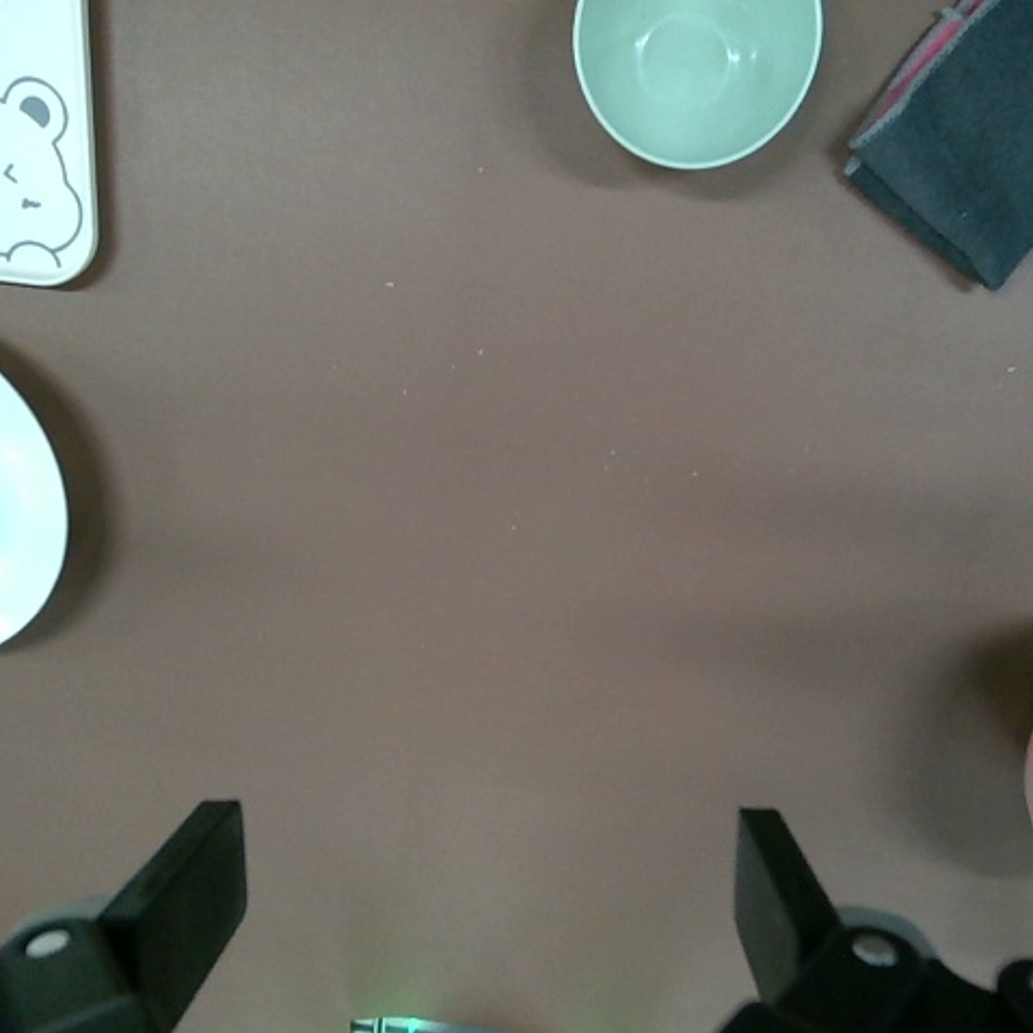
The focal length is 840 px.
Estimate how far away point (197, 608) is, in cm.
55.2
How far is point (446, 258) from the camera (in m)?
0.484
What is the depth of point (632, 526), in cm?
52.8
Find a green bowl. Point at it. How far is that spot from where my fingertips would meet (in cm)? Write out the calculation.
Where the fingertips would meet: pixel (497, 826), depth ≈ 16.4 cm
Green bowl: pixel (692, 81), depth ≈ 44.8 cm
Ahead = object depth - fingertip depth = 44.8 - 16.4 = 28.4 cm
Right of the fingertips ≈ 8.6 cm
Down from the fingertips ≈ -29.7 cm
Total distance = √(ahead² + right² + down²) = √(28.4² + 8.6² + (-29.7)²) = 42.0 cm
